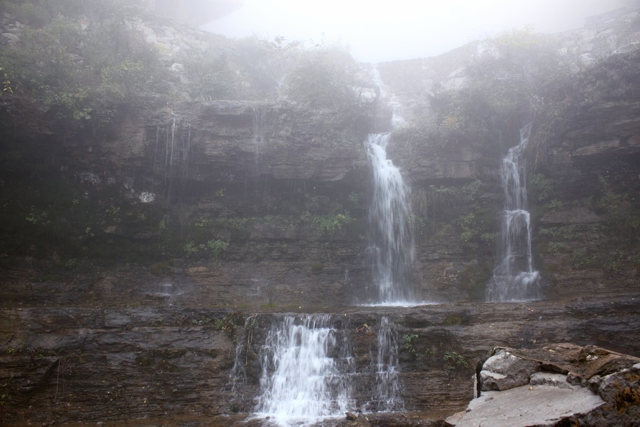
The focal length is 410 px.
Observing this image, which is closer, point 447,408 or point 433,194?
point 447,408

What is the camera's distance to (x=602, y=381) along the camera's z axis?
4.24 meters

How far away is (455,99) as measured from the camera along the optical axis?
16.9 meters

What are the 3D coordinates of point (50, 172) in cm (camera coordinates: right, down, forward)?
(-918, -138, 1384)

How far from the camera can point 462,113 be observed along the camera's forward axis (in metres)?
16.5

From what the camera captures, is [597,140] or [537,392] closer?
[537,392]

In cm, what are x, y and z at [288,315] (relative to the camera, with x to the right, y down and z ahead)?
(-79, 255, 1020)

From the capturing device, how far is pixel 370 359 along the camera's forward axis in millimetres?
9531

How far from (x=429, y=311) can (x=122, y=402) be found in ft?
23.8

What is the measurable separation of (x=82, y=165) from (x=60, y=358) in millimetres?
7325

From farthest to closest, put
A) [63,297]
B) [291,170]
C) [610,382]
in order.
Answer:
1. [291,170]
2. [63,297]
3. [610,382]

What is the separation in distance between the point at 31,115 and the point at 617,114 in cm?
1907

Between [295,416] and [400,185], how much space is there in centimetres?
944

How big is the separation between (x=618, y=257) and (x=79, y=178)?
17.9 metres

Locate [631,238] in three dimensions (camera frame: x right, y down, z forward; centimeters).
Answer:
(987, 79, 1288)

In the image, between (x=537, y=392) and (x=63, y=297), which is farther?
(x=63, y=297)

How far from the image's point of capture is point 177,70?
60.4ft

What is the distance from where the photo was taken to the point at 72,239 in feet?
44.4

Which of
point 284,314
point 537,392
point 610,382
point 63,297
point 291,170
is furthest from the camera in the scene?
point 291,170

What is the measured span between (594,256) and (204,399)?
40.2 ft

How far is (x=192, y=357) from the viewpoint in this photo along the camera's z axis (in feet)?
31.5

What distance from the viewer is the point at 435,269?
14312mm

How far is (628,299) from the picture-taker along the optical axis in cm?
947
